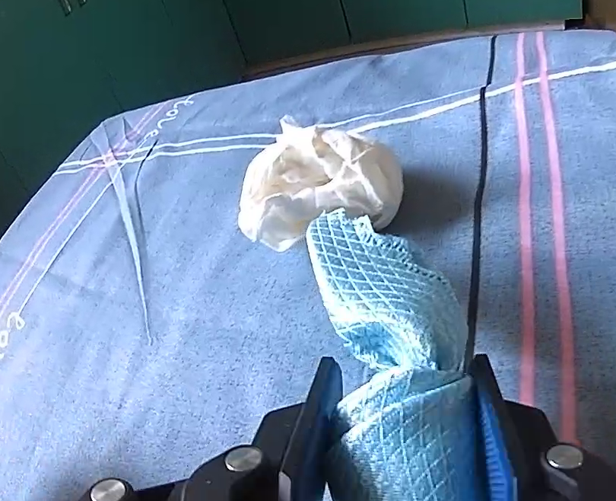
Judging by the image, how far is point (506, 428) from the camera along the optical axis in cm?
8.2

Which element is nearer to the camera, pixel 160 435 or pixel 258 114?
pixel 160 435

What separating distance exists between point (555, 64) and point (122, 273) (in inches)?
10.95

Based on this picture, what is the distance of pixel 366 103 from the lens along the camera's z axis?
30.1cm

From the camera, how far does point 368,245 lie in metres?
0.128

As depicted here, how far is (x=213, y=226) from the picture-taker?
0.262m

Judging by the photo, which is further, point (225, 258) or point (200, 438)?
point (225, 258)

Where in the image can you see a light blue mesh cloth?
(414, 474)

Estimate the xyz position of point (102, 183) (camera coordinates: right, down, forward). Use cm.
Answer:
(-17.4, -5.4, 36.2)

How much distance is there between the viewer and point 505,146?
211 millimetres

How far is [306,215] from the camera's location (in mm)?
193

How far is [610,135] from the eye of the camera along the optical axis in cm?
17.8

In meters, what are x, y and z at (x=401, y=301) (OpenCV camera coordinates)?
(0.022, 0.012, 0.112)

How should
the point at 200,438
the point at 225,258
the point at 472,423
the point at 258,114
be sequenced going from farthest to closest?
1. the point at 258,114
2. the point at 225,258
3. the point at 200,438
4. the point at 472,423

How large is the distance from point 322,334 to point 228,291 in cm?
5.8

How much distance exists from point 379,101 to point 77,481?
0.914 ft

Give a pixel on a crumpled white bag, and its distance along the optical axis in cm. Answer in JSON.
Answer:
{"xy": [322, 193], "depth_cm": 19.0}

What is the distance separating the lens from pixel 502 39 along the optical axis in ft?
0.951

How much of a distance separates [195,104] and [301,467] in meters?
0.384
